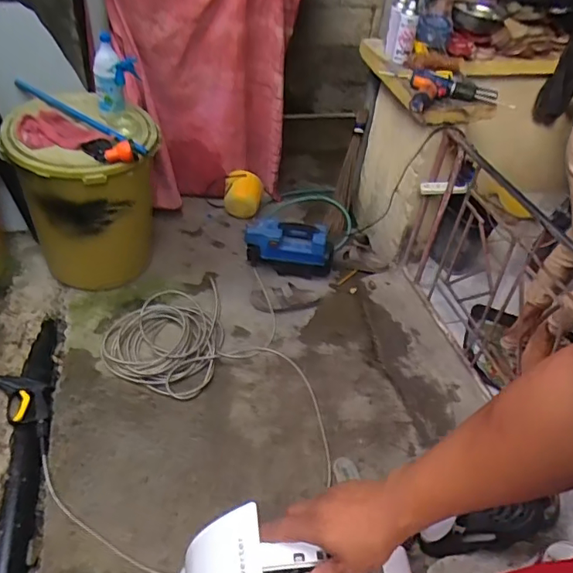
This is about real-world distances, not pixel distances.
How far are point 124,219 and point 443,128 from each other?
41.09 inches

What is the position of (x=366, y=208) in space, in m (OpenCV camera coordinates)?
(0.334, -0.327, 2.173)

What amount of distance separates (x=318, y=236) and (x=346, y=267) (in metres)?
0.211

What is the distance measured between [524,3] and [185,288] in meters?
1.541

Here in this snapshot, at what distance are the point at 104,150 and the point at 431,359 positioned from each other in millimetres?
1200

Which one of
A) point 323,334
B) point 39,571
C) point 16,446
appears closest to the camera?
point 39,571

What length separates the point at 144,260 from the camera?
183.9cm

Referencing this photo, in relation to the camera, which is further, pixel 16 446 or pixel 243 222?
pixel 243 222

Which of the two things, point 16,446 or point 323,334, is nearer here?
point 16,446

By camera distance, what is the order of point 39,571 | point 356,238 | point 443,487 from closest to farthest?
point 443,487 < point 39,571 < point 356,238

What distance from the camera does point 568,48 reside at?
1758 millimetres

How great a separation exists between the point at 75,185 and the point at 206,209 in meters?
0.813

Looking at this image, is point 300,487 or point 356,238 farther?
point 356,238

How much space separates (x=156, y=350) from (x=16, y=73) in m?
0.981

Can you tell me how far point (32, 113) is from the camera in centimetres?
152.6

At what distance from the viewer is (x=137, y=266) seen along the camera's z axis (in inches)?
71.31

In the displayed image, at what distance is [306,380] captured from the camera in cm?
163.0

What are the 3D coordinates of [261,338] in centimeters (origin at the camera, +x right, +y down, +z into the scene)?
(-8.4, 17.7, 176.4)

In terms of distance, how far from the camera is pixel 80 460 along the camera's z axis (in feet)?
4.591

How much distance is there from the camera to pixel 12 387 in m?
1.512

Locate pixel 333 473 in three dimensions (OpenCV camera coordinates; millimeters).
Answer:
(130, 515, 1424)

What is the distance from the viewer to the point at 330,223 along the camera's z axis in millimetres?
2271

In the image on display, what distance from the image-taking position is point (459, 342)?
1755 millimetres
